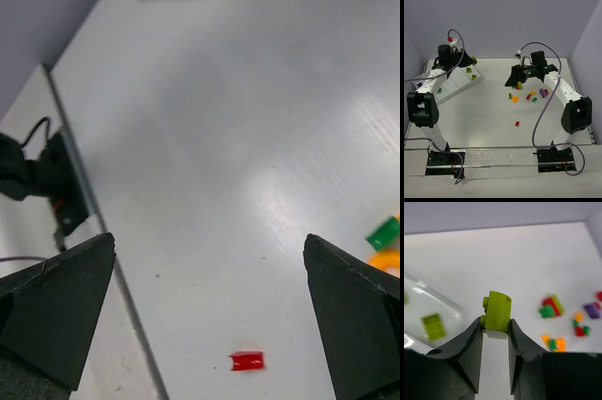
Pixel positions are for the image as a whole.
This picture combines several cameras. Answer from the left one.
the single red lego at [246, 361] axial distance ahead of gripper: 1.3 cm
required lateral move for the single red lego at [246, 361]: Right
